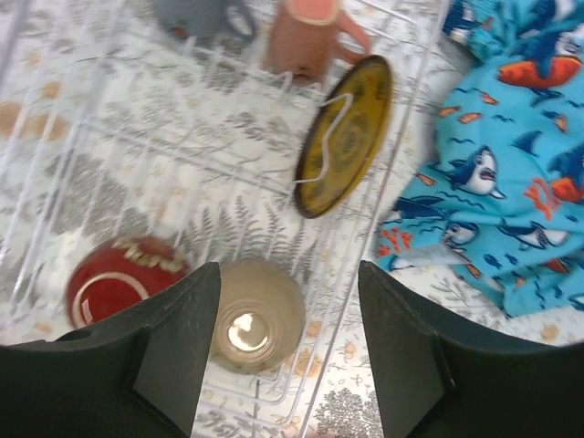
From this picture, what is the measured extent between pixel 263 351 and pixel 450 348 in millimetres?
263

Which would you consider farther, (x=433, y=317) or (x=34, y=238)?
(x=34, y=238)

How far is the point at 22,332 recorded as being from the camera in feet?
1.205

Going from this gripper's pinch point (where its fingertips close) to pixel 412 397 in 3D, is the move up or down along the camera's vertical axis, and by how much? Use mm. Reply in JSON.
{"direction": "down", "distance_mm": 22}

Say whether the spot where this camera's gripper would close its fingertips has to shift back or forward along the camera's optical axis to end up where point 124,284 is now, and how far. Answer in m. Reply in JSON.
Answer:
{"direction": "forward", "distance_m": 0.142}

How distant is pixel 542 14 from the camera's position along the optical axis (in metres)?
0.340

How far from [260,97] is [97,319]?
268 millimetres

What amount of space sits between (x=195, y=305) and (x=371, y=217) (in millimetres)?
309

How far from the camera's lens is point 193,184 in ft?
1.255

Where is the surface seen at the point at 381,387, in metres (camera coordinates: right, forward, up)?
(0.029, 0.114, -0.053)

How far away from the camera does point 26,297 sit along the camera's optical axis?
36.8 centimetres

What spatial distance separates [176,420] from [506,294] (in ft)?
1.209

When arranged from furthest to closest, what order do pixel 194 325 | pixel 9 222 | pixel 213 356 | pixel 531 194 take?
pixel 9 222 > pixel 531 194 > pixel 213 356 > pixel 194 325

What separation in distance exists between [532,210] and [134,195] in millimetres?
397

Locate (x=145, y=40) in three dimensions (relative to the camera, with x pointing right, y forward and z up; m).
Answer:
(-0.157, 0.380, 0.195)

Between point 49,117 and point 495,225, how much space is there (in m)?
0.476

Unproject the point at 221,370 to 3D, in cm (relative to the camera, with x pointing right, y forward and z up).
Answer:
(-7.6, 38.3, -15.8)

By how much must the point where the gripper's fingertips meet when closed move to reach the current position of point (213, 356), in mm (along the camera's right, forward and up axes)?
(-67, 161, -97)

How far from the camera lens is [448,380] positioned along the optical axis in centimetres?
6.5

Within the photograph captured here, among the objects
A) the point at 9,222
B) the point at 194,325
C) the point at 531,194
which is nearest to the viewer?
the point at 194,325

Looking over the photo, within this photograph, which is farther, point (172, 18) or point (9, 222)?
point (9, 222)

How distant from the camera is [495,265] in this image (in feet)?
1.153

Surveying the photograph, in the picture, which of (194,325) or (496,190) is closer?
(194,325)

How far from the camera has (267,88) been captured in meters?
0.389

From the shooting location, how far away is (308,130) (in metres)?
0.390

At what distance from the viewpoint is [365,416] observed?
1.293 ft

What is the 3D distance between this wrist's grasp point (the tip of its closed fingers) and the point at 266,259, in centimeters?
24.1
